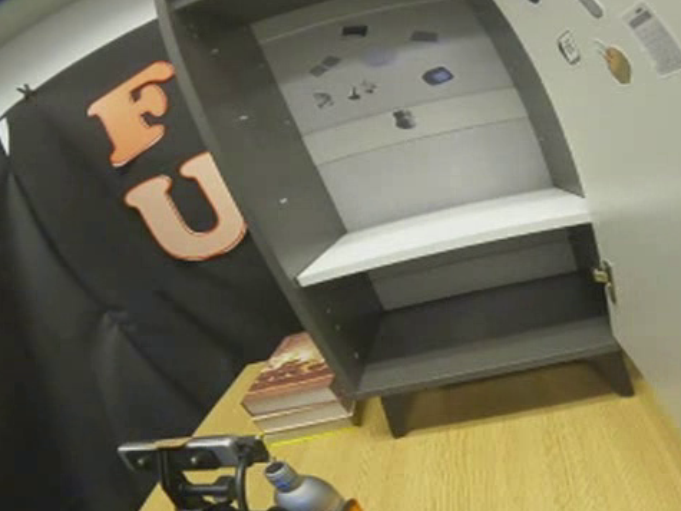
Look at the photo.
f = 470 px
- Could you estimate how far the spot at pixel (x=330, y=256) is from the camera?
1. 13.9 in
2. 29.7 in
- 2. 29.7 in
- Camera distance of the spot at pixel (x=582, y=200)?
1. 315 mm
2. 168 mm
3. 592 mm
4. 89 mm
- 3. 592 mm
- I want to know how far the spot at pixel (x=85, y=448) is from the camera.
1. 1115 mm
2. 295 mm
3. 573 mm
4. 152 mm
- 1. 1115 mm
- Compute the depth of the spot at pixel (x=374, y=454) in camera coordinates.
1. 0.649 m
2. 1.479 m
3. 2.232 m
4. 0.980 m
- 1. 0.649 m
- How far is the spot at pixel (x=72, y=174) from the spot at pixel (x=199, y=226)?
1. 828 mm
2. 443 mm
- 2. 443 mm
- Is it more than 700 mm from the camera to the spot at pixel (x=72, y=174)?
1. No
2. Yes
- 2. Yes
